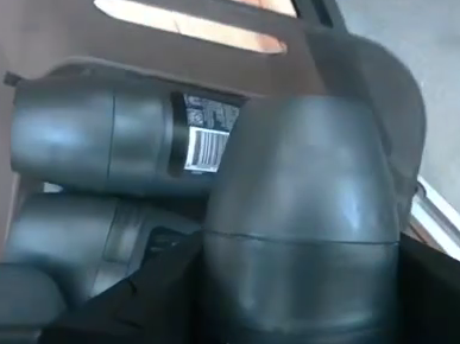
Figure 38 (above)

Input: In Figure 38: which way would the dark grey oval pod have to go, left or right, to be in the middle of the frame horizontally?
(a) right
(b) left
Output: b
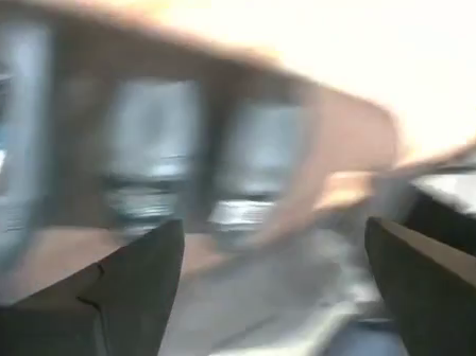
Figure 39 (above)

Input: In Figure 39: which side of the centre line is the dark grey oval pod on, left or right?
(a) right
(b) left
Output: b
